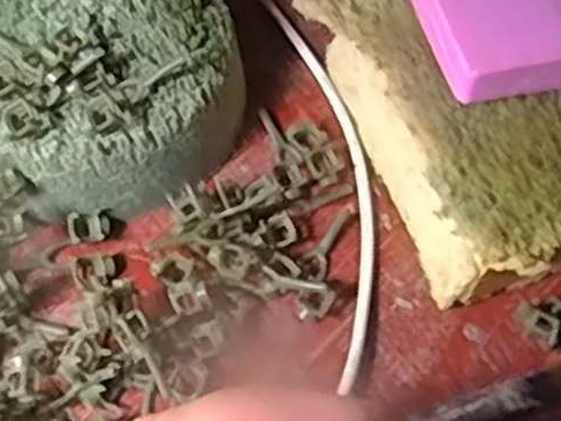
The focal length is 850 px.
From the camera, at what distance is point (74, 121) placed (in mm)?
268

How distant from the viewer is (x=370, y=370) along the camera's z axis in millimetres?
279

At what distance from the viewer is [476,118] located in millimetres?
275

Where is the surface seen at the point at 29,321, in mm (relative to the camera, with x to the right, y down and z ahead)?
(-81, 35, 279)

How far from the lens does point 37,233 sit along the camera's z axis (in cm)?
29.6

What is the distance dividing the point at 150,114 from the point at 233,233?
0.050 meters

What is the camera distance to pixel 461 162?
0.883 ft

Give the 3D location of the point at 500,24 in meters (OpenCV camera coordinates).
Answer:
(0.070, -0.060, 0.269)

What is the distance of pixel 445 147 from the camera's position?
0.270 meters

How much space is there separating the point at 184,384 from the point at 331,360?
0.047m

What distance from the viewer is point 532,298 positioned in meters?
0.297

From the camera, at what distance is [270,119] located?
31.6cm

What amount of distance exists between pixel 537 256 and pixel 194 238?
107 millimetres

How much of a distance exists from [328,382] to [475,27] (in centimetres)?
12.1

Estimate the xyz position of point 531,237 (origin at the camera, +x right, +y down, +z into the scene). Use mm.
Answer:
(76, 7, 262)

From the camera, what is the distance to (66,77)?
26.3 cm

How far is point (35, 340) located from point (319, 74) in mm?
143
